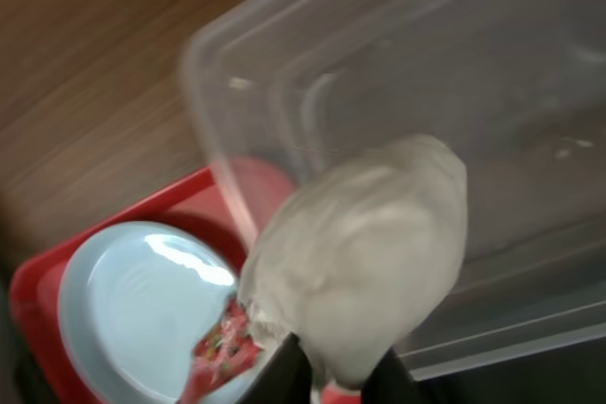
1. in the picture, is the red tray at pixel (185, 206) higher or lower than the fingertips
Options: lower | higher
higher
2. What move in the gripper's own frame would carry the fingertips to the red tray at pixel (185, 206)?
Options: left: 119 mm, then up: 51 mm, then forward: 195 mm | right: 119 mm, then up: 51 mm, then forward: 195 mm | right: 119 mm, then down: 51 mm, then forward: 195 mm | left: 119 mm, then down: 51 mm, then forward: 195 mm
left: 119 mm, then down: 51 mm, then forward: 195 mm
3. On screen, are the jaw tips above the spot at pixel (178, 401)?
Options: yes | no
yes
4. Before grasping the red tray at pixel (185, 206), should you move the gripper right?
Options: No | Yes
No
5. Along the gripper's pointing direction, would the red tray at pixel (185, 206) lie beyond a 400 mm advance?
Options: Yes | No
No
